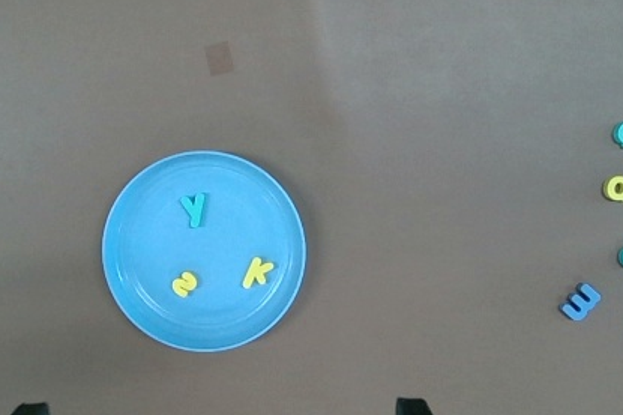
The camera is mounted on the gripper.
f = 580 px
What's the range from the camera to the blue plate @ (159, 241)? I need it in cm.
Approx. 58.3 cm

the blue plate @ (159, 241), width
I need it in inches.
Approx. 7.8 in

